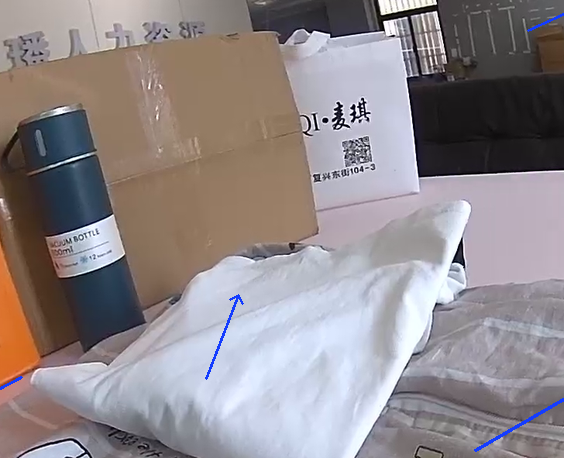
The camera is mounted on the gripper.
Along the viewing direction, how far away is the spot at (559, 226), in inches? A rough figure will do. 24 inches
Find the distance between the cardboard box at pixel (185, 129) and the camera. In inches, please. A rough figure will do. 26 inches
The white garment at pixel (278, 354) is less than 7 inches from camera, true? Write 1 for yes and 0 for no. 0
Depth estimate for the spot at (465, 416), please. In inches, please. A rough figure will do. 10 inches
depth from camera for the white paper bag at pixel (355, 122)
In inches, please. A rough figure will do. 35 inches
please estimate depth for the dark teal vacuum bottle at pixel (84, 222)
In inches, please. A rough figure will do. 19 inches
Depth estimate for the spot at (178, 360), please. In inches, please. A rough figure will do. 12 inches
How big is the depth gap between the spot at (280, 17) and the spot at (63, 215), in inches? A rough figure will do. 235 inches
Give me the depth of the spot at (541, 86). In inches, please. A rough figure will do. 67 inches
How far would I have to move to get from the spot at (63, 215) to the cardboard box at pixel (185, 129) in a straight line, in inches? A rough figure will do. 8 inches
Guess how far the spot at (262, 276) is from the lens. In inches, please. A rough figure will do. 18 inches
